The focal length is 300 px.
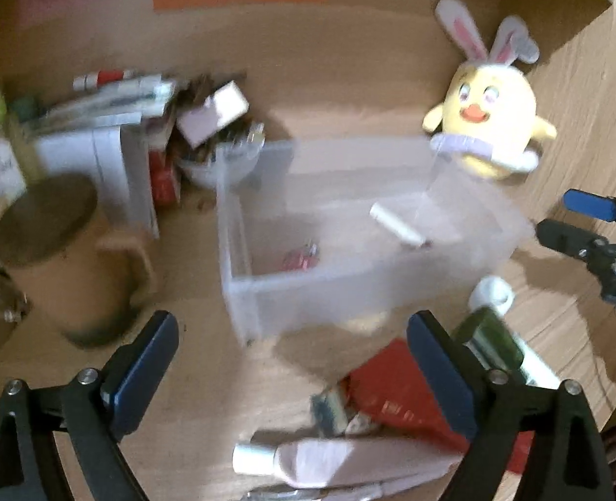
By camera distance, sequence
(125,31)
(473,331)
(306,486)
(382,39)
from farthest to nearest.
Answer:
(382,39) > (125,31) > (473,331) > (306,486)

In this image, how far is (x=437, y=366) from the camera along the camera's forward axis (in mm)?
84

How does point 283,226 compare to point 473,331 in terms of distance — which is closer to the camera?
point 473,331

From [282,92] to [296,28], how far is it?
0.090m

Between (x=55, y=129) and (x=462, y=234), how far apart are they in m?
0.423

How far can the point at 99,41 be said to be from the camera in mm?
219

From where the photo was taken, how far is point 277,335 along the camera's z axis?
0.223 meters

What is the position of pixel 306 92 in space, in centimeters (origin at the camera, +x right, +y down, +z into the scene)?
(0.0, -21.0, 36.3)

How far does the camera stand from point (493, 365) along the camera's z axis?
17.1 cm

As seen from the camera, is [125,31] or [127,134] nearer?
[127,134]

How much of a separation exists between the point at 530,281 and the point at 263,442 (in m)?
0.310

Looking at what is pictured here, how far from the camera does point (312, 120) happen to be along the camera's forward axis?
0.396 m

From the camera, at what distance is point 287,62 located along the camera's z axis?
325mm

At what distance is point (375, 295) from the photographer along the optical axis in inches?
8.41

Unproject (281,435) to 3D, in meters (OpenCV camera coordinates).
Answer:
(-0.015, 0.123, 0.171)

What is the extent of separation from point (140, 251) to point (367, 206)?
0.815ft

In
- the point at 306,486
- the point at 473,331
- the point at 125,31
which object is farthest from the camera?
the point at 125,31

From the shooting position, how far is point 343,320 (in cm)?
23.4

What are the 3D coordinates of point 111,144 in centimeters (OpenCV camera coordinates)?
(-14.7, -7.7, 17.9)

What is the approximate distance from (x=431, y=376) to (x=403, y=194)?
304mm

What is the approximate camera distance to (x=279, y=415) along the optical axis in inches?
7.12

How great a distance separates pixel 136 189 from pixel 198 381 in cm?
16.7
